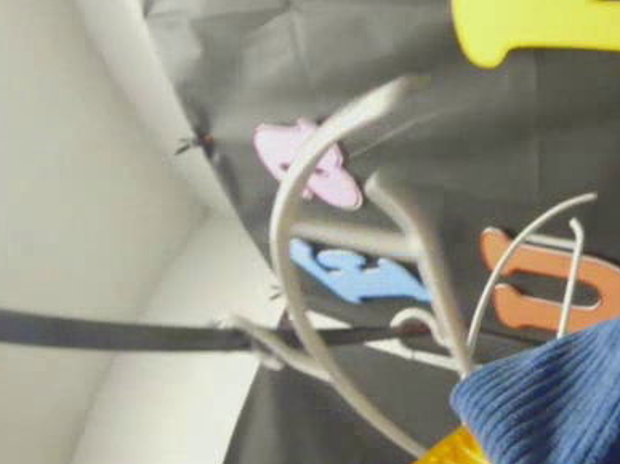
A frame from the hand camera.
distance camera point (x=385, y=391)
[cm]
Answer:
125.4 cm.
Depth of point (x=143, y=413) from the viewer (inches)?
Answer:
81.8 in.
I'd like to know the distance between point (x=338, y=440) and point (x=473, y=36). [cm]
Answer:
139.9 cm.
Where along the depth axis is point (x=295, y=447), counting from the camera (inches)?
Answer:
60.4 in.
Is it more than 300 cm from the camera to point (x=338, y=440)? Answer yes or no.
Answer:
No.
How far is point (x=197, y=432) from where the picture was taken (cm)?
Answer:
196.2 cm.
